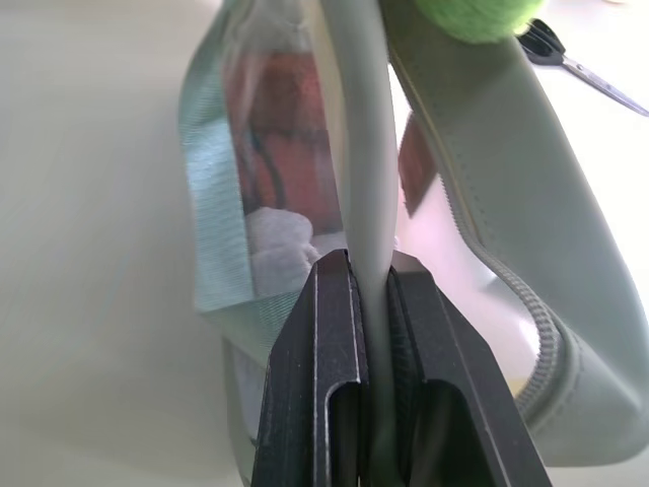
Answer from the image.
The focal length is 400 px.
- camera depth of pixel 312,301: 7 cm
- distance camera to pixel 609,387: 8 cm
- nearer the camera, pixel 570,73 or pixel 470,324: pixel 470,324
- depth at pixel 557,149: 10 cm
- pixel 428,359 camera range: 6 cm
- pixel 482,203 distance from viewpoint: 10 cm
